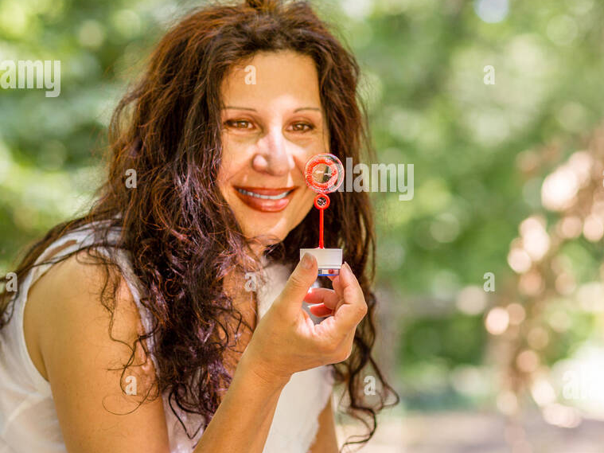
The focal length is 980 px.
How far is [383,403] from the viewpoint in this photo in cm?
190

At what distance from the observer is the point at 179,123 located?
1.64m

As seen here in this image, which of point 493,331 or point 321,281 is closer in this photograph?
point 321,281

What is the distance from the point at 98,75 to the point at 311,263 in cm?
408

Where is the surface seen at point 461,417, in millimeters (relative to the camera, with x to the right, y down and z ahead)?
(1531, 1838, 9380)

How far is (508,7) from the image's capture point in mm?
7791

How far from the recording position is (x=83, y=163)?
197 inches

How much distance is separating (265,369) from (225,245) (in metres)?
0.30

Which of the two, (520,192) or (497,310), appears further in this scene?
(520,192)

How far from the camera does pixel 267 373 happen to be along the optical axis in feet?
4.37

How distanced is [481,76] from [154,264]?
23.6ft

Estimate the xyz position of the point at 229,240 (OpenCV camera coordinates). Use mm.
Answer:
(-114, 21, 1564)

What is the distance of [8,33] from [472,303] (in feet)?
11.7

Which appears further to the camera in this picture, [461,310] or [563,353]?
[563,353]

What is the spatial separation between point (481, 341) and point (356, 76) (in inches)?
355

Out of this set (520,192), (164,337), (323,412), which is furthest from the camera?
(520,192)

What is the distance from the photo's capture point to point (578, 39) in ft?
26.8

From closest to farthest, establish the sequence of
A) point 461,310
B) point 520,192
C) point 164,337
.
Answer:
1. point 164,337
2. point 461,310
3. point 520,192

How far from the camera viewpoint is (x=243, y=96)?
1586 mm

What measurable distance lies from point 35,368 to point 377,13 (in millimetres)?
3845

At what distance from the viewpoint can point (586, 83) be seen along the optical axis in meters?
8.27

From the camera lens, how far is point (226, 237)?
1.57m

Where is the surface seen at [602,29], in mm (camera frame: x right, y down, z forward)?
(2391, -1564, 7652)
